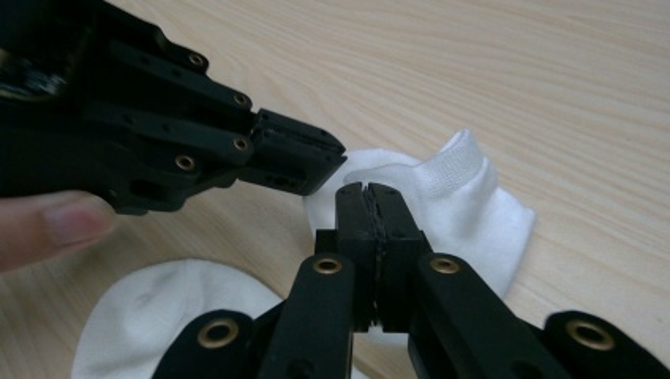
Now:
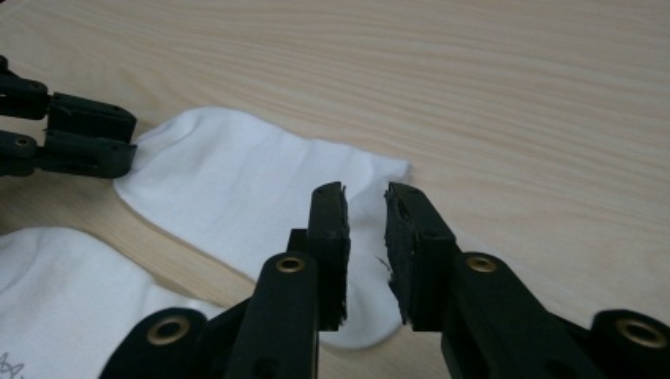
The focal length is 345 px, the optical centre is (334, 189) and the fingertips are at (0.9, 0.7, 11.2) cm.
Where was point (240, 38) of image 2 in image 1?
[398, 62]
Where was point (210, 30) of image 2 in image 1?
[362, 47]
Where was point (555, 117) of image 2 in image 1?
out of view
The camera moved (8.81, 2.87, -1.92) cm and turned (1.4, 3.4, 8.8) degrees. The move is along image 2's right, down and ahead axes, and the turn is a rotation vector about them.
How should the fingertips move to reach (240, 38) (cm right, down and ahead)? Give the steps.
Match in image 1: (398, 62)
Lens distortion: small
With the camera's turn undone = (398, 62) rotated by (-1.4, -3.4, -8.8) degrees = (358, 66)
Shift in x = 358 - 240 = 118 px
Pixels from centre = 358 - 334 = 24 px
Depth = (focal length * move right - pixels from centre * move ahead) / shift = (345 * 8.81 - 24 * (-1.92)) / 118 = (3039.45 - (-46.08)) / 118 = 3085.53 / 118 = 26.1 cm
Right of the camera = (x - centre x) * depth / focal length = (240 - 334) * 26.1 / 345 = -7.1 cm
Down from the camera = (y - centre y) * depth / focal length = (38 - 189) * 26.1 / 345 = -11.4 cm
From the fingertips = (right, down, depth) - fingertips = (-7.1, -11.4, 26.1) - (0.9, 0.7, 11.2) = (-8.0, -12.1, 14.9) cm
If I closed now, would that point be between the fingertips? no
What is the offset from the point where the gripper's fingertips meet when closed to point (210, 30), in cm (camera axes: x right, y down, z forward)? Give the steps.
Match in image 1: (362, 47)
Lens distortion: small
With the camera's turn undone = (362, 47) rotated by (-1.4, -3.4, -8.8) degrees = (320, 56)
Shift in x = 320 - 210 = 110 px
Pixels from centre = 320 - 334 = -14 px
Depth = (focal length * move right - pixels from centre * move ahead) / shift = (345 * 8.81 - (-14) * (-1.92)) / 110 = (3039.45 - 26.88) / 110 = 3012.57 / 110 = 27.4 cm
Right of the camera = (x - centre x) * depth / focal length = (210 - 334) * 27.4 / 345 = -9.8 cm
Down from the camera = (y - centre y) * depth / focal length = (30 - 189) * 27.4 / 345 = -12.6 cm
From the fingertips = (right, down, depth) - fingertips = (-9.8, -12.6, 27.4) - (0.9, 0.7, 11.2) = (-10.7, -13.3, 16.2) cm
If I closed now, would that point be between the fingertips? no
